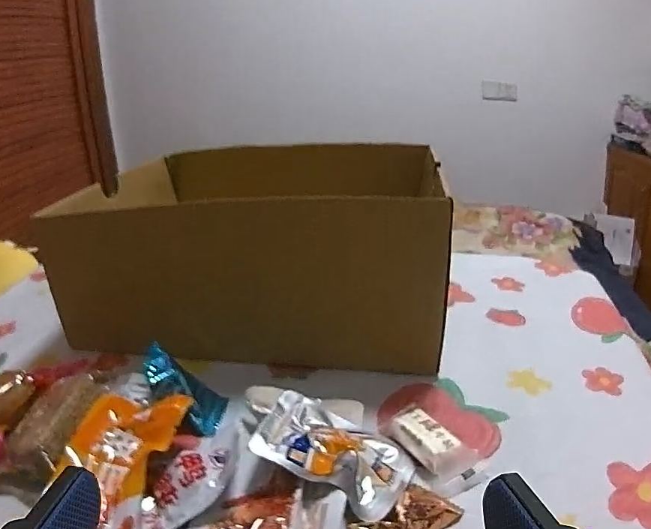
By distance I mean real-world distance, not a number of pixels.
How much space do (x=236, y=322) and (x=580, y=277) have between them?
0.366m

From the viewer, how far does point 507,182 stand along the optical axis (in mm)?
2172

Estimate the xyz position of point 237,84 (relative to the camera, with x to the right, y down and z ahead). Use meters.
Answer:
(-0.417, -0.906, 2.147)

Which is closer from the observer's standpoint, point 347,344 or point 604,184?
point 347,344

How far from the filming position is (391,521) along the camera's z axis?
18.4 centimetres

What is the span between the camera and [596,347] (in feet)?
1.072

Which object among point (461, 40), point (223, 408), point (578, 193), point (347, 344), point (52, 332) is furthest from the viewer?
point (578, 193)

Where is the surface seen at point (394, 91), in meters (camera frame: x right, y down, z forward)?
(0.333, -0.826, 2.077)

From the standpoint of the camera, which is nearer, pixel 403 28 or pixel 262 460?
pixel 262 460

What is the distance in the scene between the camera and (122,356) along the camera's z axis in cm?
34.3

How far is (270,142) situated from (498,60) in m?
1.190

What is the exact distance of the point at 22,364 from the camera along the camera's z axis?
1.101ft

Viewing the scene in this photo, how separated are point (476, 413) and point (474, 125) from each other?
6.799 feet

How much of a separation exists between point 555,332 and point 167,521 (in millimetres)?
323

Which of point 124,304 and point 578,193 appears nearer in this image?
point 124,304

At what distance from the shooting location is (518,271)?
1.524 feet

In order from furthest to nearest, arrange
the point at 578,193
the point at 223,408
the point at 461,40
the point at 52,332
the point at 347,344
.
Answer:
the point at 578,193
the point at 461,40
the point at 52,332
the point at 347,344
the point at 223,408

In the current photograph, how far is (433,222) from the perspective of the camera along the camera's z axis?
262 mm

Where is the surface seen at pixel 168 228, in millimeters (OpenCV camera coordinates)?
(-101, -25, 288)

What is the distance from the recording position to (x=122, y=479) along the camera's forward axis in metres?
0.197

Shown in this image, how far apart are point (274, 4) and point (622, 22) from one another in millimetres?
1715

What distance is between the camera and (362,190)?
1.629 ft

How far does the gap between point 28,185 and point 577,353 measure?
48.11 inches
